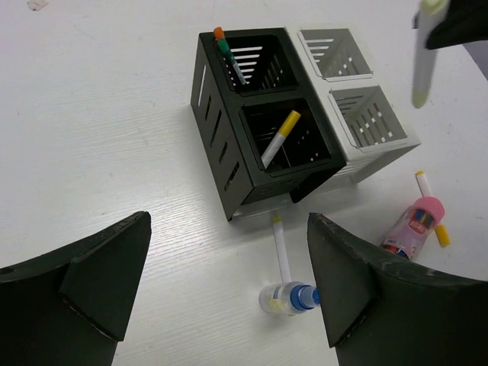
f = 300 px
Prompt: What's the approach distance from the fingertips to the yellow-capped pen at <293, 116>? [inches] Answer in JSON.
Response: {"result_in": 7.6}

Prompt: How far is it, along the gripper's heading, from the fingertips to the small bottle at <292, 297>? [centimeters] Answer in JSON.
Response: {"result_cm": 1.5}

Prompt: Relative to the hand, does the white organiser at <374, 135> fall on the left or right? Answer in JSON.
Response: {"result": "right"}

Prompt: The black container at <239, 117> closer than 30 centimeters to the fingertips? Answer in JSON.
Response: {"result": true}

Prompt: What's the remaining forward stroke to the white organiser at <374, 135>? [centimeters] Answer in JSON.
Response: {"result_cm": 21.9}

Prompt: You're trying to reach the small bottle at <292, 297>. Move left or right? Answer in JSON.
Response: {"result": "right"}

